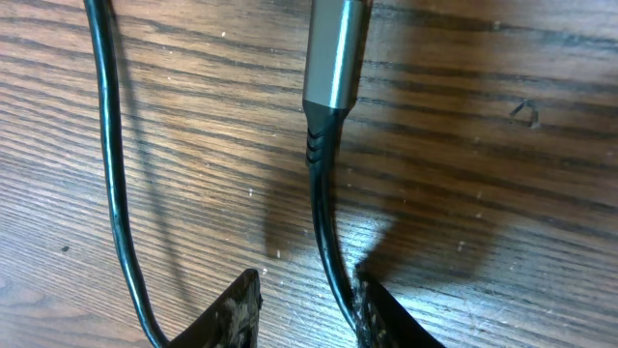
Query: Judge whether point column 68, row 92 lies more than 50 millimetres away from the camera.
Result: Yes.
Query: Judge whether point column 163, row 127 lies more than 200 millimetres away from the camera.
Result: No.
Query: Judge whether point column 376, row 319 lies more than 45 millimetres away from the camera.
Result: Yes.
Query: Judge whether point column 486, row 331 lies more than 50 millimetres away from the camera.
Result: Yes.
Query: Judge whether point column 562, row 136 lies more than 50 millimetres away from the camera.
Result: Yes.
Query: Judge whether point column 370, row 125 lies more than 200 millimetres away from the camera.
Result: No.
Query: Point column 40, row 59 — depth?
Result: About 98 millimetres.
